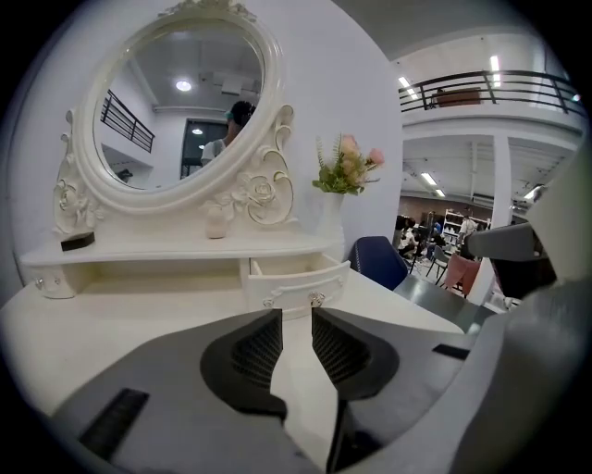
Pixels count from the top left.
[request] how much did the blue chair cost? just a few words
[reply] can't tell from a photo
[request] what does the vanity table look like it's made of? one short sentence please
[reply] it looks like it's made of painted wood.
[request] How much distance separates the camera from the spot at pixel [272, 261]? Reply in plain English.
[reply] It's 25.6cm away.
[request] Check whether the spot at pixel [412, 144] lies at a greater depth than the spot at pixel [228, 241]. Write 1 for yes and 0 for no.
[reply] 1
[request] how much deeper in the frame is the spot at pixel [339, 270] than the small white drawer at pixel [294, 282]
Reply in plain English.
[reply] About 4.2cm further away.
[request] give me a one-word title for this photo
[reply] vanity
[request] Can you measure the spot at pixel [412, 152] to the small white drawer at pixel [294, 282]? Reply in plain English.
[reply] About 422.7cm apart.
